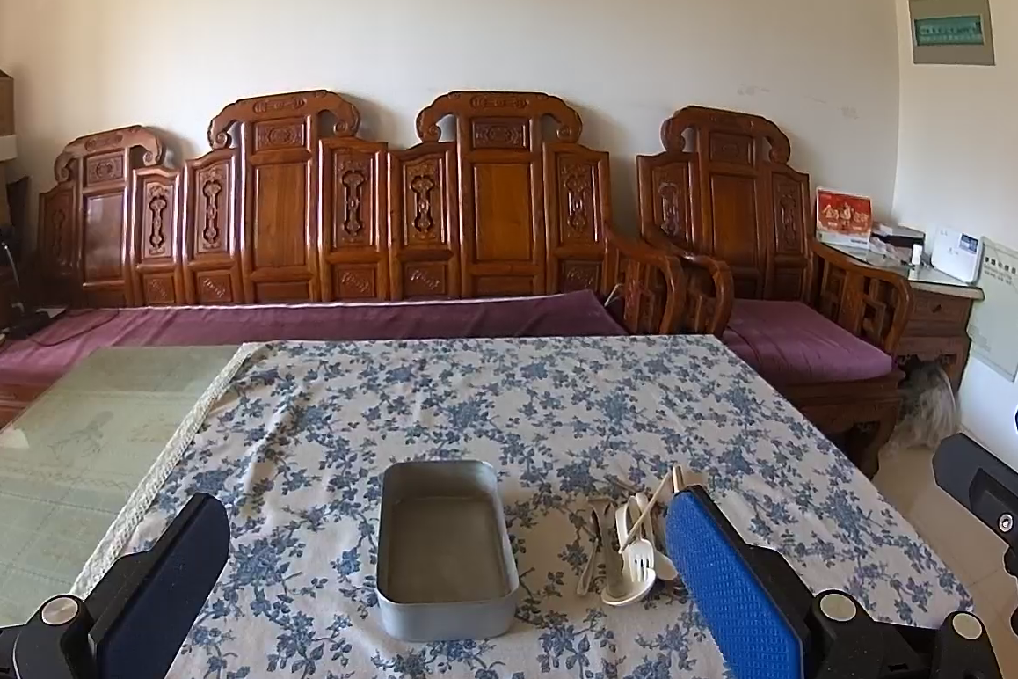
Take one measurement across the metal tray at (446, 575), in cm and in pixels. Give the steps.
Real size ≈ 13.6 cm
Opposite edges: (378, 552), (510, 548)
Size in pixels = √((510 − 378)² + (552 − 548)²) = 132 px
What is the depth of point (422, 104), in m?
1.636
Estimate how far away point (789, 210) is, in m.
1.630
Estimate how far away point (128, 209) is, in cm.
165.9
